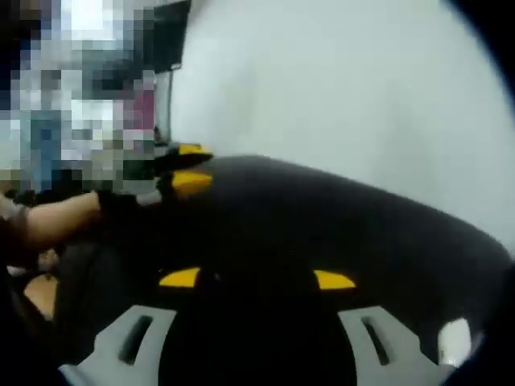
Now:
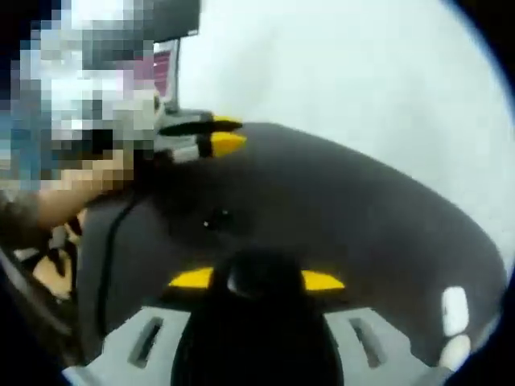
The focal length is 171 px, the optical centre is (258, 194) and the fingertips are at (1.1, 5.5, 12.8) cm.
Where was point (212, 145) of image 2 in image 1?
[173, 190]
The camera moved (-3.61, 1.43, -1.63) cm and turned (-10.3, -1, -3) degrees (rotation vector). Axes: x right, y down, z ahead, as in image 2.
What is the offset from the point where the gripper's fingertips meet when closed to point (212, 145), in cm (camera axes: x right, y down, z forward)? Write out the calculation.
Match in image 1: (173, 190)
Lens distortion: too large to triangulate
Estimated depth ≈ 20.8 cm
Right of the camera ≈ -5.9 cm
Down from the camera ≈ -6.3 cm
From the fingertips = (right, down, depth) - fingertips = (-5.9, -6.3, 20.8) - (1.1, 5.5, 12.8) = (-7.0, -11.8, 8.0) cm
Would closing now pinch that exact spot? no
